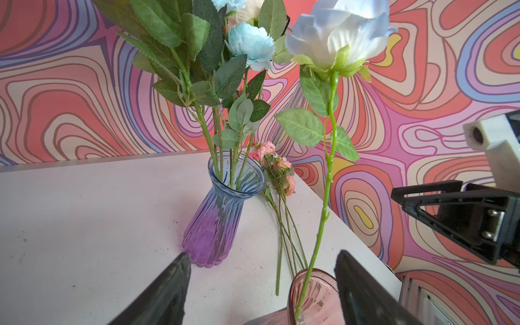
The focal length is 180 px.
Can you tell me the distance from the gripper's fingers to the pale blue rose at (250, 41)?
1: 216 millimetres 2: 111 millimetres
1
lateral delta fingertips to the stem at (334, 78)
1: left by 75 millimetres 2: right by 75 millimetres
2
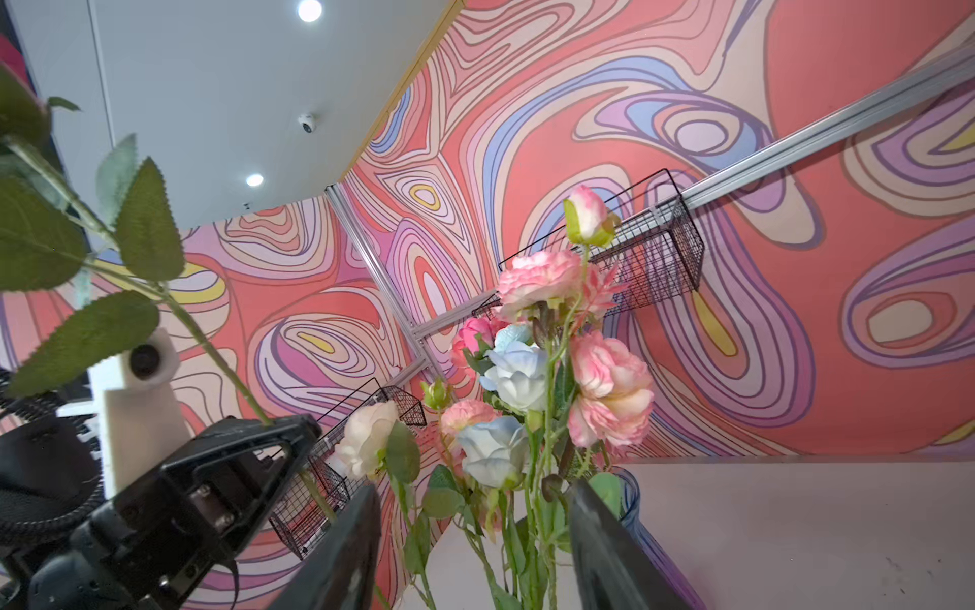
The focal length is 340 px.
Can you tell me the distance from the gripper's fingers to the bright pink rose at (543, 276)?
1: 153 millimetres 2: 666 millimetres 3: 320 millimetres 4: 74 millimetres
1
